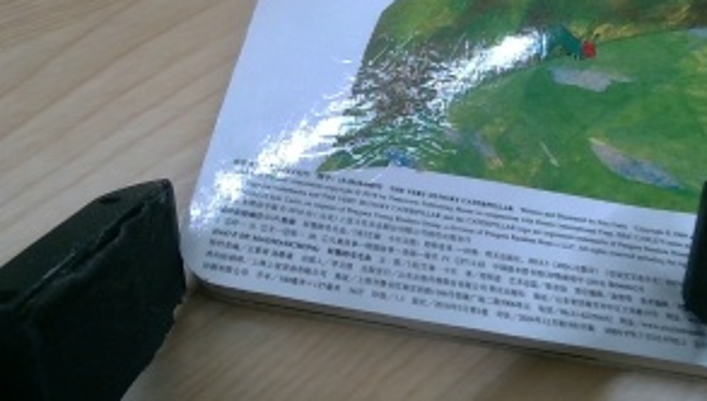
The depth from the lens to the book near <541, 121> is 0.103 m.
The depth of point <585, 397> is 0.100 m.
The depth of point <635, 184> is 0.099 m.
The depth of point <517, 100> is 0.106 m.
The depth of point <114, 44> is 0.125 m.
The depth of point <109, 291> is 0.069 m.
